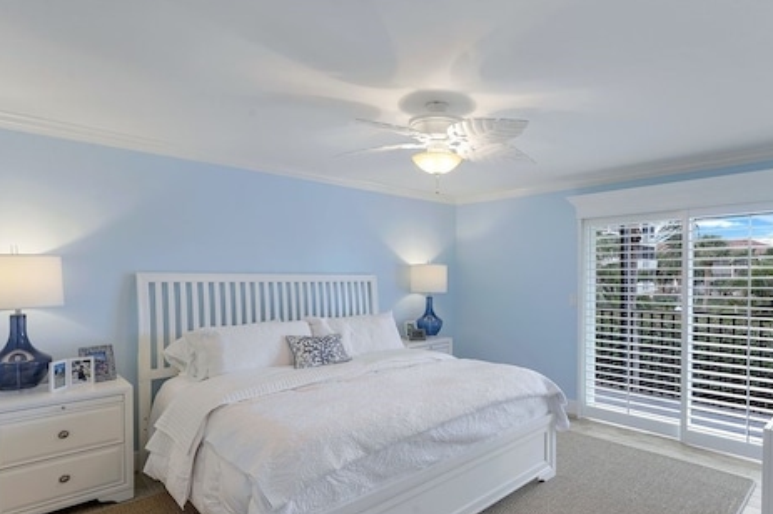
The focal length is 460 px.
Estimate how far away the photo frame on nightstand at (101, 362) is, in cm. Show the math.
Opposite edges: (94, 345), (100, 382)
True size ≈ 24.1 cm
Apparent size = √((100 − 94)² + (382 − 345)²) = 37 px
Distance = focal length × true size / apparent size = 460 × 24.1 / 37 = 299.6 cm
